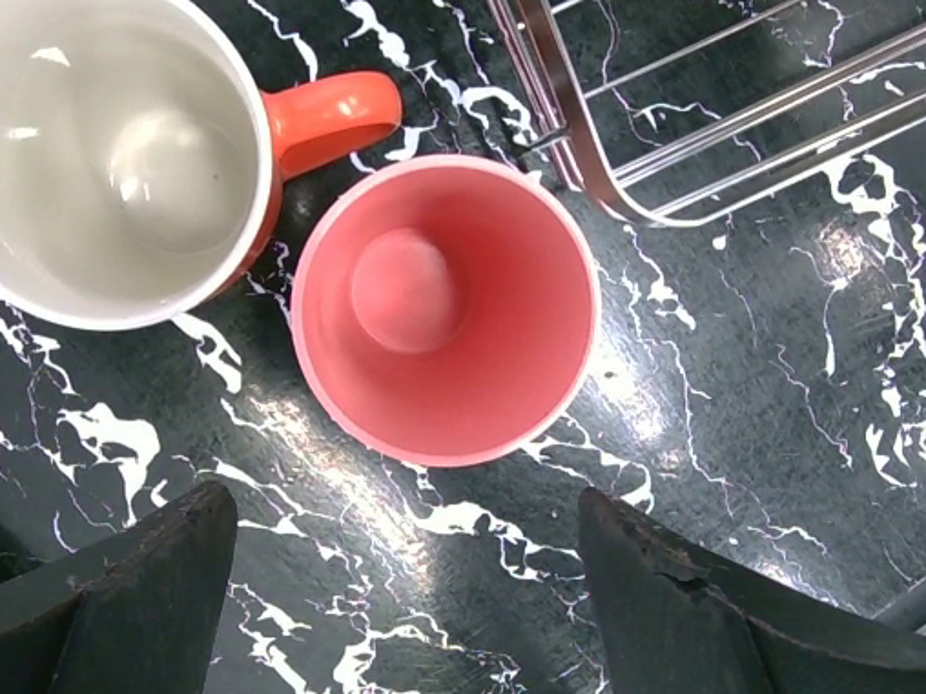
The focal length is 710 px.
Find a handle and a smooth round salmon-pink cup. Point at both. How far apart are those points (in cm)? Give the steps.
Handle: at (329, 119), depth ≈ 18.3 cm
Smooth round salmon-pink cup: at (445, 297), depth ≈ 27.8 cm
Offset across the image ≈ 4.6 cm
Depth offset = 27.8 - 18.3 = 9.5 cm
Distance = √(offset across the image² + depth offset²) = √(4.6² + 9.5²) = 10.6 cm
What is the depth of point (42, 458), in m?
0.281
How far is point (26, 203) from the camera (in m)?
0.200
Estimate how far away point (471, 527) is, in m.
0.306
